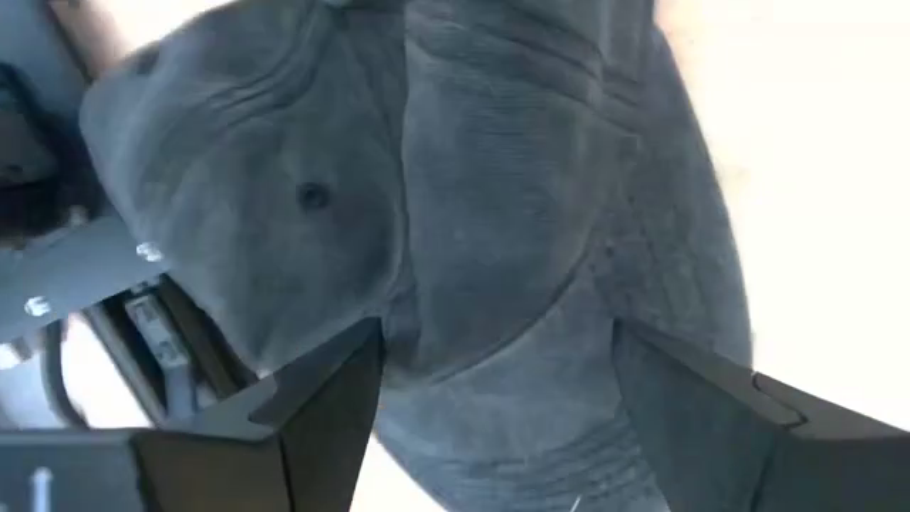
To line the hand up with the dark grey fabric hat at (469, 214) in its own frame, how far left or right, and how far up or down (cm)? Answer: 0.7 centimeters left, 2.7 centimeters up.
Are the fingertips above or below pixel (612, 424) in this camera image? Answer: Above.
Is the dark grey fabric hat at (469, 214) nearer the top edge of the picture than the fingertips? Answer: Yes.
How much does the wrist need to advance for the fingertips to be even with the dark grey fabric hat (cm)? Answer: 1.7 centimeters.
